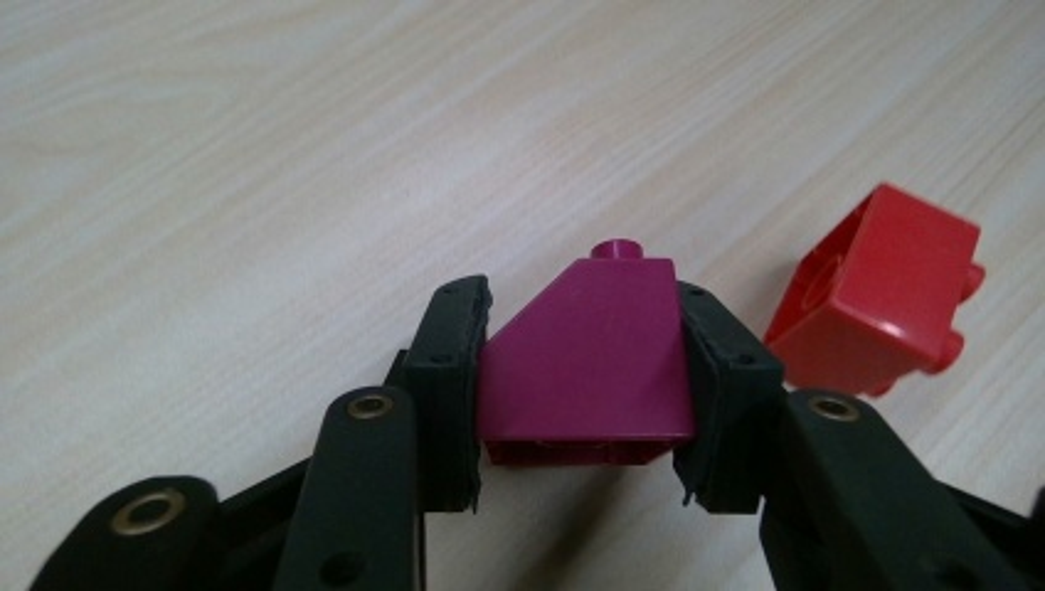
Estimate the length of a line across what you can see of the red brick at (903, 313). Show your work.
Real size ≈ 3.8 cm
Endpoints: (798, 263), (963, 342)
Size in pixels = √((963 - 798)² + (342 - 263)²) = 183 px
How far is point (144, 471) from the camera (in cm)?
10.7
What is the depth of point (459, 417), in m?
0.075
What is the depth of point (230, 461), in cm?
10.8
